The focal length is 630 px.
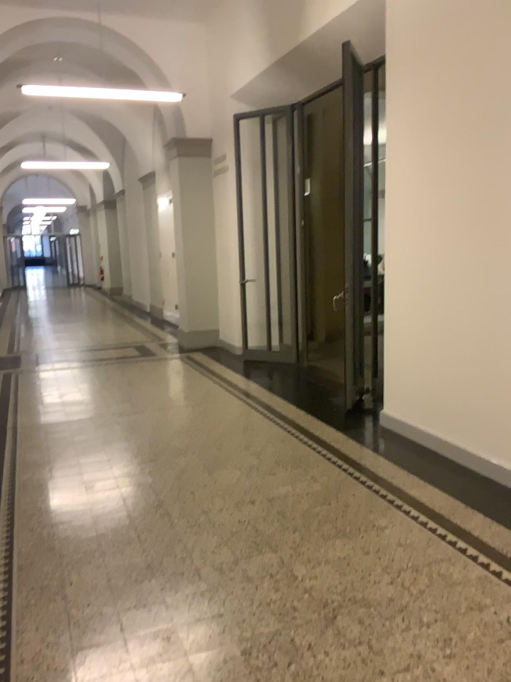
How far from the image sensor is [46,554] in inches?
125

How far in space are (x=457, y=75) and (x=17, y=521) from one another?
12.4 feet

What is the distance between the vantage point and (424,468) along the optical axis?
417 centimetres

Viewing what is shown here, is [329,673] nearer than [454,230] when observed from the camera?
Yes

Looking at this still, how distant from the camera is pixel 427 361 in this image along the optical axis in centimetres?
459

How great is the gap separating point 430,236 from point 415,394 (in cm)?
120

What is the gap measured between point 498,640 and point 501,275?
84.1 inches

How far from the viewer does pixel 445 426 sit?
443 centimetres

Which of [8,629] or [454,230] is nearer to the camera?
[8,629]

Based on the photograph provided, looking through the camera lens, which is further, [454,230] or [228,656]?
[454,230]

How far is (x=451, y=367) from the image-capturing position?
430 cm

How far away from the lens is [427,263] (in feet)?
14.8

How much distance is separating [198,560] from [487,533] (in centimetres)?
147

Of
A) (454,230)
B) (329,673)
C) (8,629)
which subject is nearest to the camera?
(329,673)

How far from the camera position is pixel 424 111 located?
14.3ft

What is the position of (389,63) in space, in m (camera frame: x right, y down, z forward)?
(1.00, -2.07, 4.72)

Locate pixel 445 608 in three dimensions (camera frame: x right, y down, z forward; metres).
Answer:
(0.79, 1.11, 2.59)

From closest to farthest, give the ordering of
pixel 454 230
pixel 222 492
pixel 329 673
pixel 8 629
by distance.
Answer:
pixel 329 673 → pixel 8 629 → pixel 222 492 → pixel 454 230

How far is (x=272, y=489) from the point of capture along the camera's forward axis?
3894 mm

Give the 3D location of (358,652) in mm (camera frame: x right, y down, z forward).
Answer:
(386, 1160, 2331)

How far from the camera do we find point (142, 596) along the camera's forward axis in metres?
2.76

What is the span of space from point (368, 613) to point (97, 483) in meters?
2.11

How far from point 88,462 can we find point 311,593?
87.5 inches
